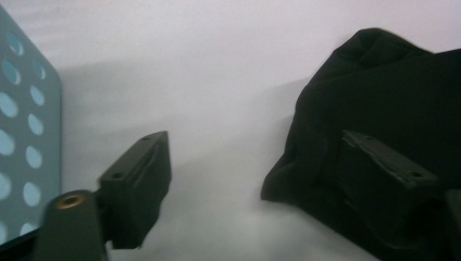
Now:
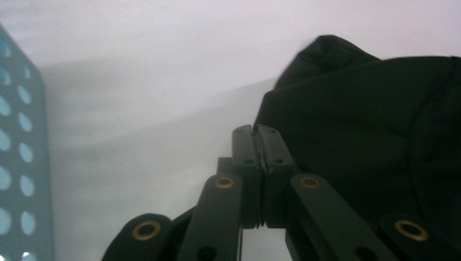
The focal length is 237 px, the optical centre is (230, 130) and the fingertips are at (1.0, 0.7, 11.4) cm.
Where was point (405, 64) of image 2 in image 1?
out of view
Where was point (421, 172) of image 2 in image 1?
out of view
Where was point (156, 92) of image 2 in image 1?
[177, 94]
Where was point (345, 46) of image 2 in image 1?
[391, 40]
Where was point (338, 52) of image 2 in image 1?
[383, 47]
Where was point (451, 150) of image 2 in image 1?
out of view
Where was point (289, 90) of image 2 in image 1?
[331, 84]
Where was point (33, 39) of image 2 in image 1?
[54, 43]
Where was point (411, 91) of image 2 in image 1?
out of view
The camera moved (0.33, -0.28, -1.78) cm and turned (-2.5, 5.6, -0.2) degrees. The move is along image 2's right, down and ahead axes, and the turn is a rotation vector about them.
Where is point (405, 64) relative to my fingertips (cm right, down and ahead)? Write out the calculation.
In image 1: out of view, so can't triangulate
Depth by eye ~ 18.9 cm
Right of the camera = (x - centre x) * depth / focal length = (405 - 230) * 18.9 / 237 = 14.0 cm
Down from the camera = (y - centre y) * depth / focal length = (64 - 130) * 18.9 / 237 = -5.3 cm
From the fingertips = (right, down, depth) - fingertips = (14.0, -5.3, 18.9) - (1.0, 0.7, 11.4) = (13.0, -6.0, 7.5) cm
If I closed now, would that point be between the fingertips? no
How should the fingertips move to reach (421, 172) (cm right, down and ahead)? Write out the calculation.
In image 1: out of view, so can't triangulate
Depth by eye ~ 16.0 cm
Right of the camera = (x - centre x) * depth / focal length = (421 - 230) * 16.0 / 237 = 12.9 cm
Down from the camera = (y - centre y) * depth / focal length = (172 - 130) * 16.0 / 237 = 2.8 cm
From the fingertips = (right, down, depth) - fingertips = (12.9, 2.8, 16.0) - (1.0, 0.7, 11.4) = (11.9, 2.1, 4.6) cm
If I closed now, would that point be between the fingertips? no
